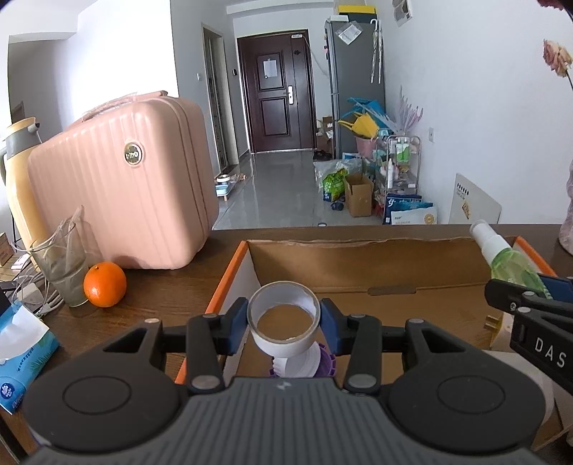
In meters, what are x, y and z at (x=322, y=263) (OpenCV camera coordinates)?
(0.040, 0.027, 0.286)

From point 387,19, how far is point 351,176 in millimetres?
1616

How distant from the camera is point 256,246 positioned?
0.284m

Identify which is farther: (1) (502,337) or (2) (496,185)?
(2) (496,185)

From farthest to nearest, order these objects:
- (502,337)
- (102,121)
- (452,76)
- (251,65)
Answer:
(251,65), (452,76), (102,121), (502,337)

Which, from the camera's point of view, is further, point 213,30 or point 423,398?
point 213,30

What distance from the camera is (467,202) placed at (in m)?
1.073

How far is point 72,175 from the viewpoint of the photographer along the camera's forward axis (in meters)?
0.277

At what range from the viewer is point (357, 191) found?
6.666ft

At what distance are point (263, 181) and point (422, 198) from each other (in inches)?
78.22

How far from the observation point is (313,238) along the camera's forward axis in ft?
1.339

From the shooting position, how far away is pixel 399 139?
5.308ft

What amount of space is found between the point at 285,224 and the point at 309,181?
103.1cm

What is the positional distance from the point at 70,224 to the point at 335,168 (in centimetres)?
246.6

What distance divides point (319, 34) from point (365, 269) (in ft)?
14.957

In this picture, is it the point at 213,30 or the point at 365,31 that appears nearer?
the point at 365,31

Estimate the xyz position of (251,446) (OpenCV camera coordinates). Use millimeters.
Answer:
(-6, 39, 39)

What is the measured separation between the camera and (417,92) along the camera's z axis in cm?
153.9

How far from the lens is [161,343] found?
8.5 centimetres

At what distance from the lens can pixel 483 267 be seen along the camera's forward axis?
0.859ft

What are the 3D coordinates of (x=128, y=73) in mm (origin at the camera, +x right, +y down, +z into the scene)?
(-1597, -1683, 2004)

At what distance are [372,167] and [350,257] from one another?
2.078 metres

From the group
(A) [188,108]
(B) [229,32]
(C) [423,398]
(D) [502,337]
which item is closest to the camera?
(C) [423,398]
